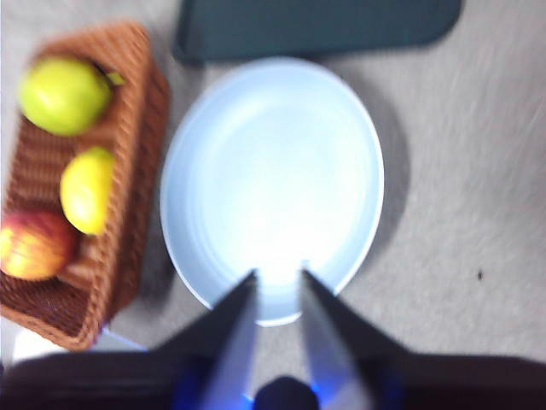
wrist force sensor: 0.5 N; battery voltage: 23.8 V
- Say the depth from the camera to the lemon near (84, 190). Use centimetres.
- 35 centimeters
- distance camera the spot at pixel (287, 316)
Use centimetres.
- 26 centimeters
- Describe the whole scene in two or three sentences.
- A pale, round dish sits on a grey surface, with a brown woven basket of fruit to its left and part of a dark object above it. Dark, blurry gripper parts reach in from the bottom edge of the view.
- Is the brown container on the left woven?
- Yes, it is.
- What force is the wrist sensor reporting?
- 0.5 N
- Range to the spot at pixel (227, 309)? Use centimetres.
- 10 centimeters
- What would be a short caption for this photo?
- Gripper above a tabletop with fruit and tableware
